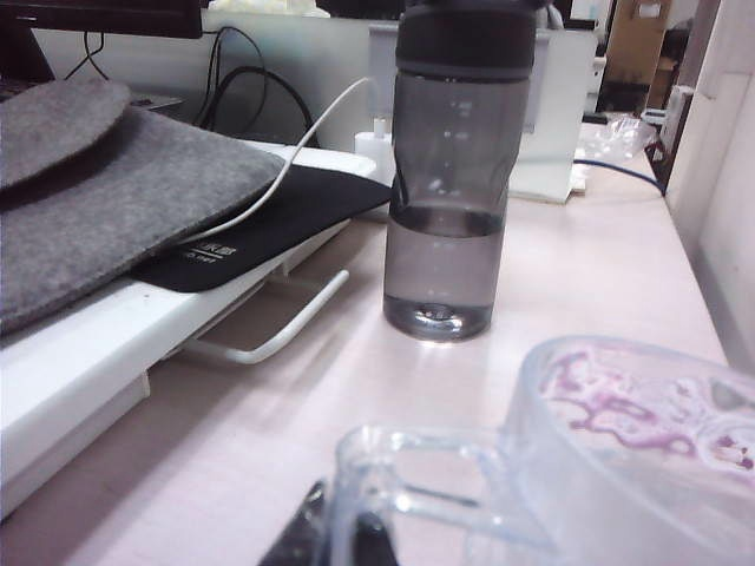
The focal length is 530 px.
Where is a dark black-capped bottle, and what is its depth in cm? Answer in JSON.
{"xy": [448, 177], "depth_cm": 27.9}
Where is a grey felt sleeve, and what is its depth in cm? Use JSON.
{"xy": [107, 190], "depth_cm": 29.6}
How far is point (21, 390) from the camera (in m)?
0.170
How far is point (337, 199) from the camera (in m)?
0.345
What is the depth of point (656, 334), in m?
0.331
